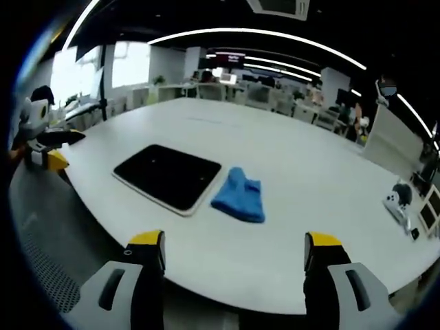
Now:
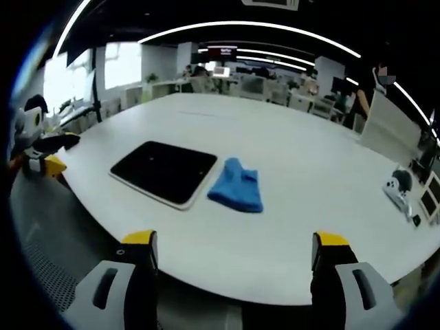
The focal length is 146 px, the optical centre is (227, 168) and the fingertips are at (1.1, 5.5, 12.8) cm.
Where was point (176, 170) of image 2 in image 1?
[180, 175]
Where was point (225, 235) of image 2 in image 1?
[226, 243]
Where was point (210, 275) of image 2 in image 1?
[210, 281]
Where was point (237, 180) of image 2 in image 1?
[240, 190]
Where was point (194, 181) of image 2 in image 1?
[198, 189]
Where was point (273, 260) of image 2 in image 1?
[272, 270]
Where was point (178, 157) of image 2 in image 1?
[182, 163]
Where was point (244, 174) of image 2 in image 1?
[247, 184]
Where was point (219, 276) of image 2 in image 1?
[219, 283]
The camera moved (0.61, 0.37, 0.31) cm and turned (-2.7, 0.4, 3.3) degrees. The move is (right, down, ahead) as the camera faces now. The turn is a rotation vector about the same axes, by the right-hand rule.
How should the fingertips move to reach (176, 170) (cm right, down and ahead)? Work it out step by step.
Match in image 1: (180, 175)
Lens distortion: small
Without the rotation = (180, 175) rotated by (2.7, -0.4, -3.3) degrees = (179, 171)
Parallax in x = 179 - 176 = 3 px, too small to triangulate
Depth ≈ 28.4 cm
Right of the camera ≈ -10.4 cm
Down from the camera ≈ 0.3 cm
From the fingertips = (right, down, depth) - fingertips = (-10.4, 0.3, 28.4) - (1.1, 5.5, 12.8) = (-11.5, -5.2, 15.6) cm
Would the fingertips close on that exact spot? no
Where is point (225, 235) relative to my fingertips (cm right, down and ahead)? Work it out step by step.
Match in image 1: (226, 243)
Lens distortion: small
Without the rotation = (226, 243) rotated by (2.7, -0.4, -3.3) degrees = (229, 234)
Parallax in x = 229 - 225 = 4 px, too small to triangulate
Depth ≈ 19.0 cm
Right of the camera ≈ -0.3 cm
Down from the camera ≈ 9.4 cm
From the fingertips = (right, down, depth) - fingertips = (-0.3, 9.4, 19.0) - (1.1, 5.5, 12.8) = (-1.4, 3.9, 6.2) cm
Would the fingertips close on that exact spot? no
